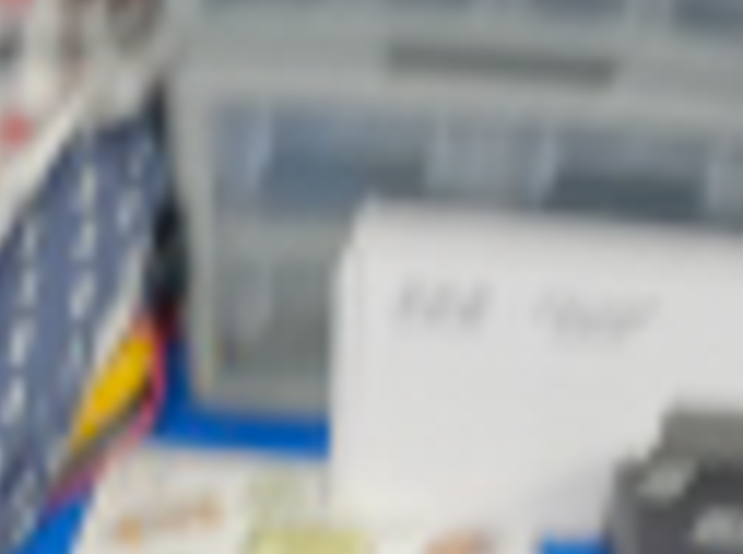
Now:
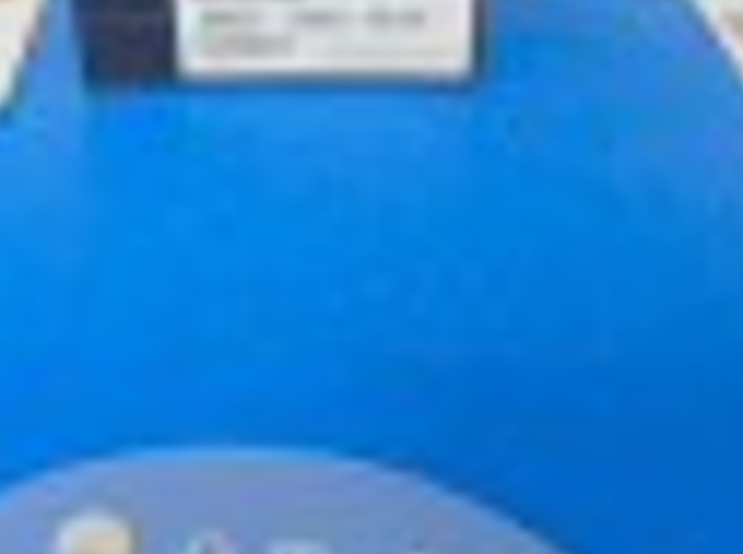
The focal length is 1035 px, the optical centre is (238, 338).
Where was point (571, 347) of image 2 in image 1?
out of view
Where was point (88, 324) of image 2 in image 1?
out of view
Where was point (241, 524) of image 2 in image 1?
out of view
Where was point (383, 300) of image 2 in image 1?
out of view
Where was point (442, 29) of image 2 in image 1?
out of view
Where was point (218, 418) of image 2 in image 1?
out of view
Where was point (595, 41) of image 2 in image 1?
out of view
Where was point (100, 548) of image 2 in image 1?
out of view
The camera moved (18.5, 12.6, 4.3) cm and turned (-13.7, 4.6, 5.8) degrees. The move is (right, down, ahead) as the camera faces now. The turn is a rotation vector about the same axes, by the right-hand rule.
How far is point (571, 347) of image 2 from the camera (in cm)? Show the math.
In image 1: out of view, so can't triangulate
Depth by eye ≈ 27.6 cm
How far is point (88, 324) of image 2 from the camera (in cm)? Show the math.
In image 1: out of view, so can't triangulate
Depth by eye ≈ 29.3 cm
